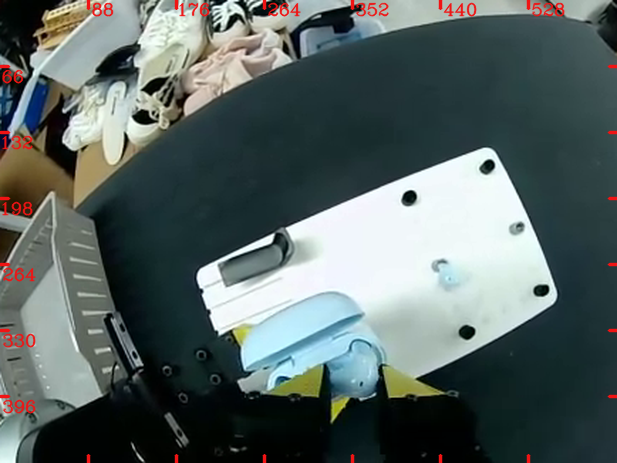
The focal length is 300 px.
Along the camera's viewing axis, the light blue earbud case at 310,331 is 9 cm out.
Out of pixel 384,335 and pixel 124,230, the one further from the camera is pixel 124,230.
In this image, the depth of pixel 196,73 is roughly 57 cm.
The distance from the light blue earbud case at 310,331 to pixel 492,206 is 21 cm.
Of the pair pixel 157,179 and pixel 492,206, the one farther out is pixel 157,179.
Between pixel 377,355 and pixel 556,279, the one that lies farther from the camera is pixel 556,279.
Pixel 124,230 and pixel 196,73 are 43 cm apart.
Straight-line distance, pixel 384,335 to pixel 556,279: 18 cm.
